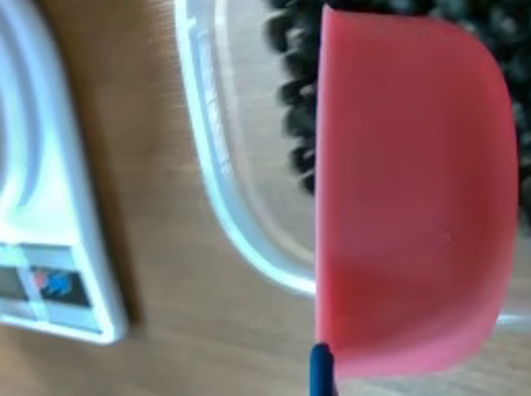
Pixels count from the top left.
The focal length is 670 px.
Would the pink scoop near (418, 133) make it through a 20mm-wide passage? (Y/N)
N
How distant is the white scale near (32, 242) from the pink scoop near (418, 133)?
336mm
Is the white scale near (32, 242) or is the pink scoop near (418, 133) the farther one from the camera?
the white scale
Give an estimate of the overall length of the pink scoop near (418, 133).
66mm
